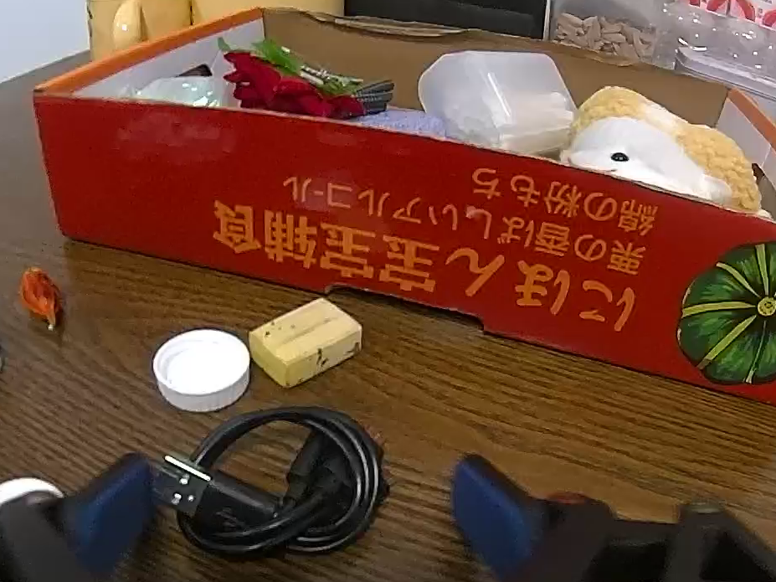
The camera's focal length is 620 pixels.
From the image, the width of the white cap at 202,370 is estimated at 3 centimeters.
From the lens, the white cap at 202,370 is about 19 centimeters away.
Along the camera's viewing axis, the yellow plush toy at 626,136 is 21 centimeters out.
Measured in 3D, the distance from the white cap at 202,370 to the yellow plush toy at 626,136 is 18 centimeters.
